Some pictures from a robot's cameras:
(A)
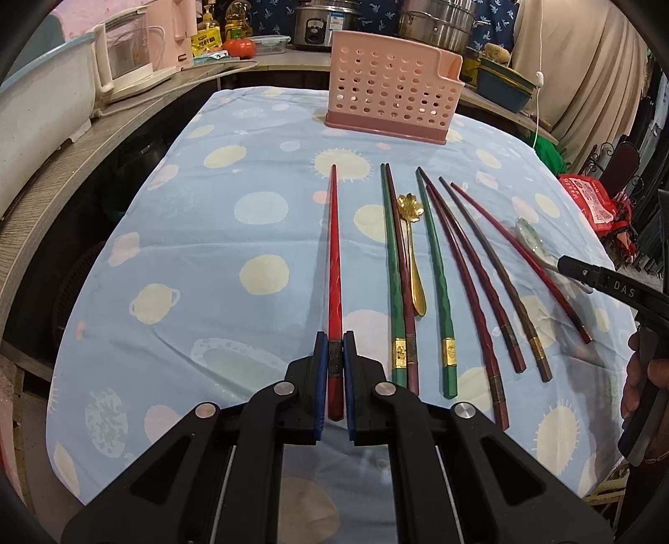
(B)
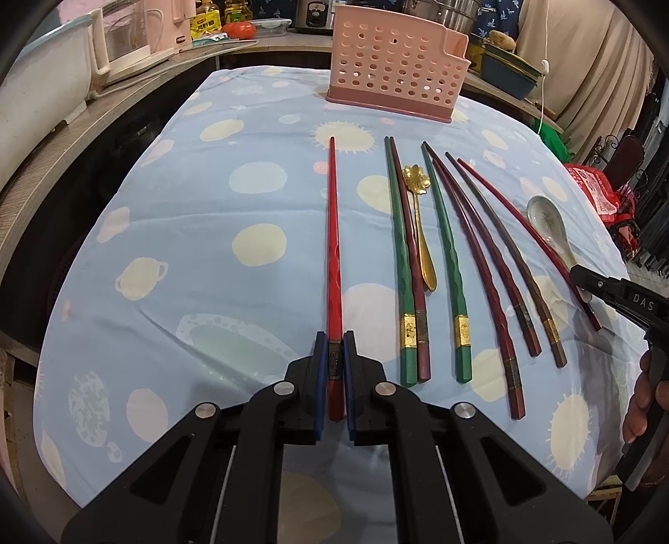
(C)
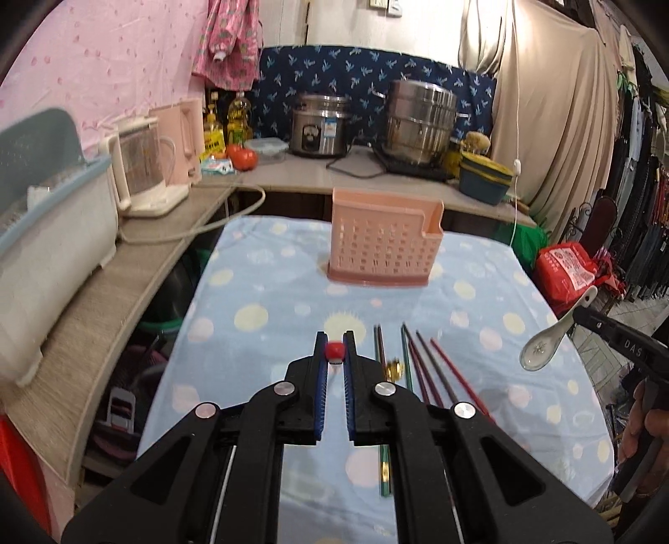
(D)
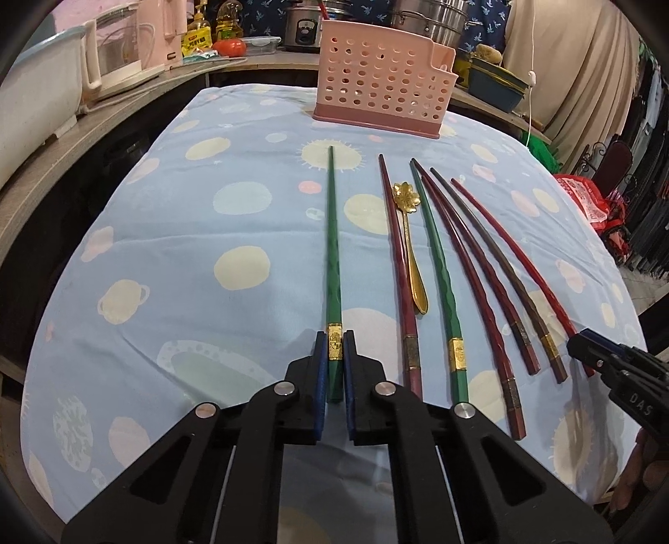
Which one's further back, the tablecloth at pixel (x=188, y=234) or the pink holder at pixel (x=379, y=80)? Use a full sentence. Checking the tablecloth at pixel (x=188, y=234) against the pink holder at pixel (x=379, y=80), the farther from the camera turns out to be the pink holder.
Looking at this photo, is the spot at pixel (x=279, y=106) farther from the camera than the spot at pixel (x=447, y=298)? yes
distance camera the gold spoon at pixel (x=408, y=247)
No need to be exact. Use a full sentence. In this image, the depth of the gold spoon at pixel (x=408, y=247) is roughly 17 cm.
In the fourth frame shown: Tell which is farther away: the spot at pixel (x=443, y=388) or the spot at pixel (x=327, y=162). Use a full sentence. From the camera's viewpoint, the farther of the spot at pixel (x=443, y=388) and the spot at pixel (x=327, y=162) is the spot at pixel (x=327, y=162).
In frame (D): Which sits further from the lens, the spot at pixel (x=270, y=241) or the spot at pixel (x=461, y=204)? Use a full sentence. Of the spot at pixel (x=461, y=204) and the spot at pixel (x=270, y=241), the camera is farther from the spot at pixel (x=461, y=204).
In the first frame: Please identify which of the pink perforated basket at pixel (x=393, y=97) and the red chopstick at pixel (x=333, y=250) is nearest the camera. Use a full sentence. Comparing the pink perforated basket at pixel (x=393, y=97) and the red chopstick at pixel (x=333, y=250), the smaller distance from the camera belongs to the red chopstick.
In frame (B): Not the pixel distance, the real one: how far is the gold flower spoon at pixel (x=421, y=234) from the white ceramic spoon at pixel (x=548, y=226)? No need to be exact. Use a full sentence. In the real scene, the gold flower spoon at pixel (x=421, y=234) and the white ceramic spoon at pixel (x=548, y=226) are separated by 16 cm, point to point.
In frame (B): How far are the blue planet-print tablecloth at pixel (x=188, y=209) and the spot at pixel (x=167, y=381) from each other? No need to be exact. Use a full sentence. Between the blue planet-print tablecloth at pixel (x=188, y=209) and the spot at pixel (x=167, y=381), the distance is 12 cm.
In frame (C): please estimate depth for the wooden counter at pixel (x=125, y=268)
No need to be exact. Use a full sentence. The camera sees the wooden counter at pixel (x=125, y=268) at a depth of 33 cm.
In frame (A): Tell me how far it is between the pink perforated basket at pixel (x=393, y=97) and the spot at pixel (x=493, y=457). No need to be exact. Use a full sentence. The actual distance between the pink perforated basket at pixel (x=393, y=97) and the spot at pixel (x=493, y=457) is close to 37 cm.
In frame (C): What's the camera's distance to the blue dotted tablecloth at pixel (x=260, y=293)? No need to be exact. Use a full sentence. Relative to the camera, the blue dotted tablecloth at pixel (x=260, y=293) sits at a depth of 41 cm.
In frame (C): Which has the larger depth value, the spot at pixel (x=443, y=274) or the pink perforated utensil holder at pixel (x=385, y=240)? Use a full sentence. Of the spot at pixel (x=443, y=274) and the pink perforated utensil holder at pixel (x=385, y=240), the more distant from the viewpoint is the spot at pixel (x=443, y=274).
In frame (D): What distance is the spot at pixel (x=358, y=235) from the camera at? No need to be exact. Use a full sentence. The estimated depth of the spot at pixel (x=358, y=235) from the camera is 18 cm.
